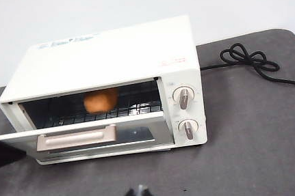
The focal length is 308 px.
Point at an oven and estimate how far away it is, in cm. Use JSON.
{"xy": [107, 49], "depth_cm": 60.4}
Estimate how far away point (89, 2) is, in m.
0.840
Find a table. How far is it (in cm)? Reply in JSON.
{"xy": [259, 179], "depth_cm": 55.7}
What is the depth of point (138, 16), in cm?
87.4
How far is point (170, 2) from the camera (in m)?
0.854
